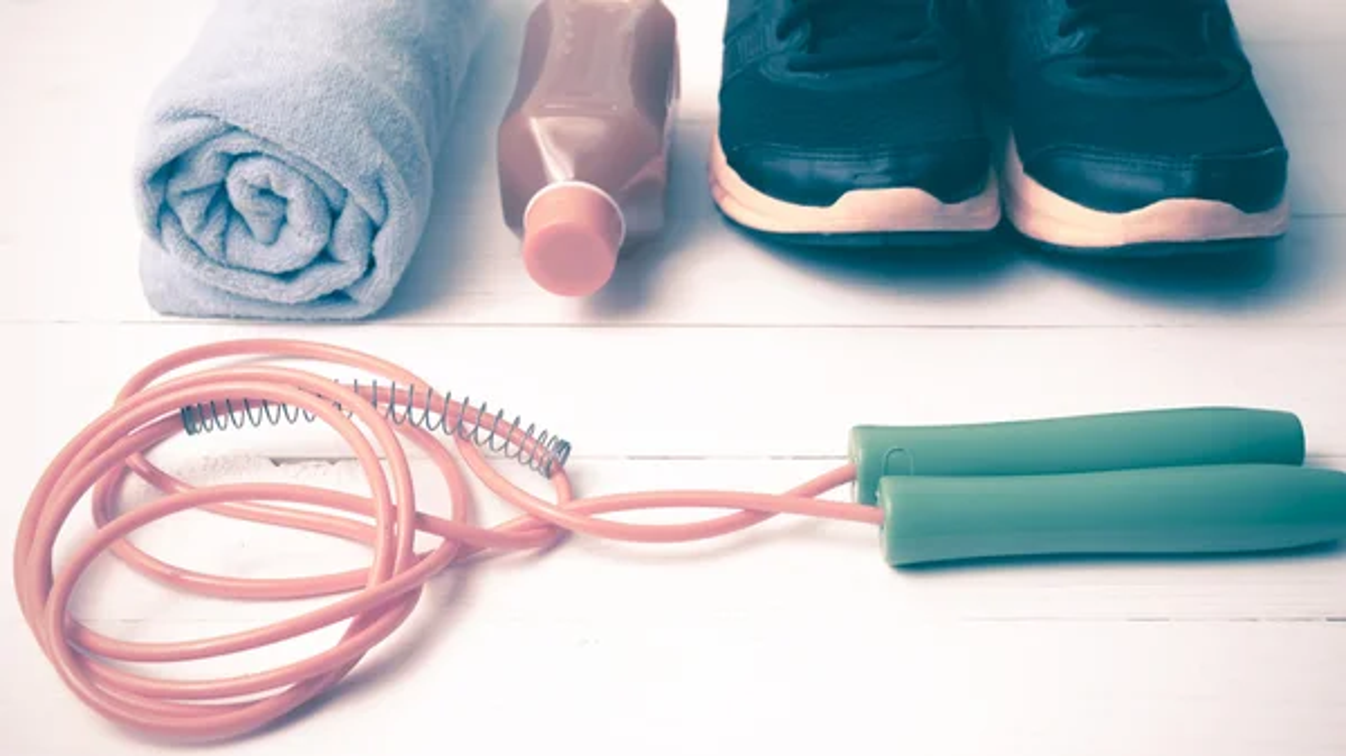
Q: Estimate, in the real 3D scene, the distance from the spot at (483, 602) to the sneaker sole @ (853, 214). No need to be exact.
A: 19 centimetres
Q: how far away is the green jump rope handle @ (1075, 445) from the camera in this shot
No need to be exact.
A: 64 centimetres
Q: Tell me how far it is between the spot at (1225, 86) and the metal spring on jump rope @ (400, 413). No need to be exact.
A: 32 centimetres
Q: From where this photo was taken, how far away is the metal spring on jump rope? No need to be exact.
A: 68 centimetres
Q: Is the camera more than 40 centimetres away from the pink bottle cap @ (573, 238)?
A: yep
